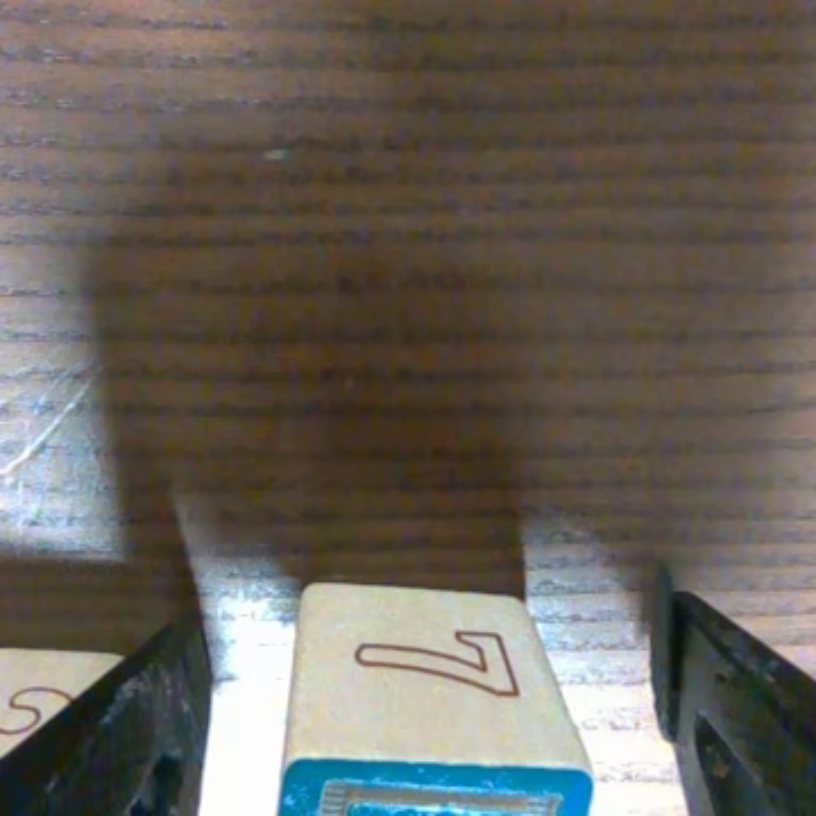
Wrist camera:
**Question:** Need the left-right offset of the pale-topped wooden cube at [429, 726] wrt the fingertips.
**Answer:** 0.1 in right

